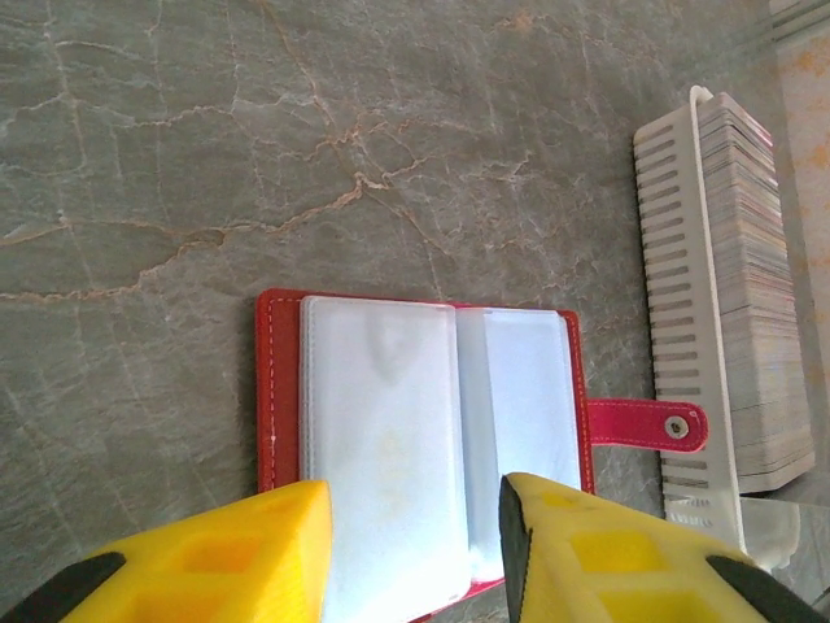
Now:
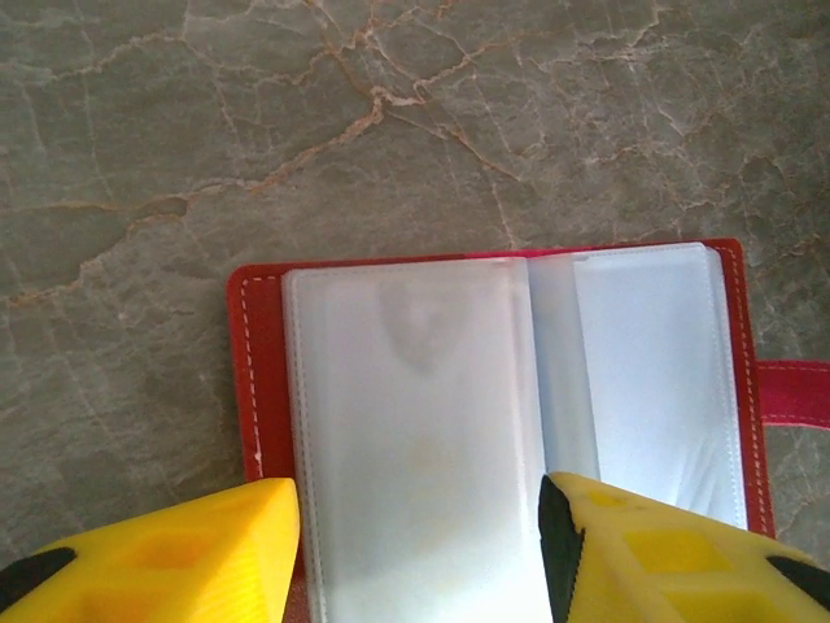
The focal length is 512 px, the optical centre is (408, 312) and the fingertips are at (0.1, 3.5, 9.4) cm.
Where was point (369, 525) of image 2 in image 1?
[350, 497]
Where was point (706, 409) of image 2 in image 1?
[558, 429]
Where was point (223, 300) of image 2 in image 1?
[247, 314]
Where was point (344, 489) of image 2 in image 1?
[335, 468]
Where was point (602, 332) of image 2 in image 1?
[499, 366]
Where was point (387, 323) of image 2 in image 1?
[369, 343]
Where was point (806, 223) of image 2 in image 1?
[610, 308]
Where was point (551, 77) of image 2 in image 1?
[466, 185]
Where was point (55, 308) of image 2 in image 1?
[116, 304]
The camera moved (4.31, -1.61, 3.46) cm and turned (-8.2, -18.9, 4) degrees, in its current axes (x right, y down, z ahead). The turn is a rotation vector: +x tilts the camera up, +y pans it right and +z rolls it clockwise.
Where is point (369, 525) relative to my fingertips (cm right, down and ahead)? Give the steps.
Same point in image 1: (350, 497)
Lens distortion: small
With the camera's turn undone = (350, 497) rotated by (8.2, 18.9, -4) degrees = (530, 418)
Disparity in x = 530 - 369 = 161 px
Pixels from centre = 530 - 408 = 122 px
Depth = (focal length * move right - pixels from centre * move ahead) / disparity = (512 * 4.31 - 122 * 3.46) / 161 = (2206.72 - 422.12) / 161 = 1784.6 / 161 = 11.1 cm
Right of the camera = (x - centre x) * depth / focal length = (369 - 408) * 11.1 / 512 = -0.8 cm
Down from the camera = (y - centre y) * depth / focal length = (525 - 312) * 11.1 / 512 = 4.6 cm
Offset = (right, down, depth) - fingertips = (-0.8, 4.6, 11.1) - (0.1, 3.5, 9.4) = (-0.9, 1.1, 1.7) cm
If I closed now, would that point be between the fingertips? maybe
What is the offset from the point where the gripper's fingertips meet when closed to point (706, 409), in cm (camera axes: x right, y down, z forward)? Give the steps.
Same point in image 1: (558, 429)
Lens distortion: small
With the camera's turn undone = (558, 429) rotated by (8.2, 18.9, -4) degrees = (770, 348)
Disparity in x = 770 - 706 = 64 px
Pixels from centre = 770 - 408 = 362 px
Depth = (focal length * move right - pixels from centre * move ahead) / disparity = (512 * 4.31 - 362 * 3.46) / 64 = (2206.72 - 1252.52) / 64 = 954.2 / 64 = 14.9 cm
Right of the camera = (x - centre x) * depth / focal length = (706 - 408) * 14.9 / 512 = 8.7 cm
Down from the camera = (y - centre y) * depth / focal length = (409 - 312) * 14.9 / 512 = 2.8 cm
Offset = (right, down, depth) - fingertips = (8.7, 2.8, 14.9) - (0.1, 3.5, 9.4) = (8.6, -0.7, 5.5) cm
If I closed now, would that point be between the fingertips? no
